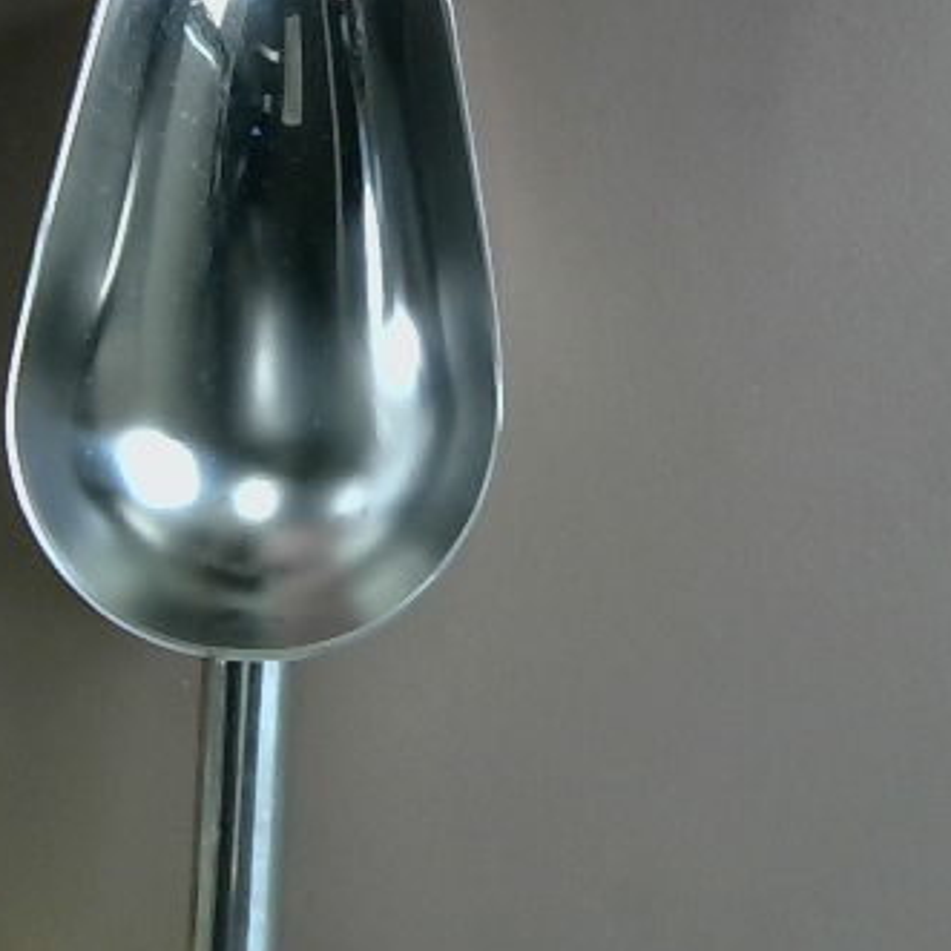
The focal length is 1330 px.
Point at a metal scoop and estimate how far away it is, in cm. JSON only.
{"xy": [254, 395], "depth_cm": 28.1}
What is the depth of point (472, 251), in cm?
26.6
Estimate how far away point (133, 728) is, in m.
0.316
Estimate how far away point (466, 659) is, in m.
0.313
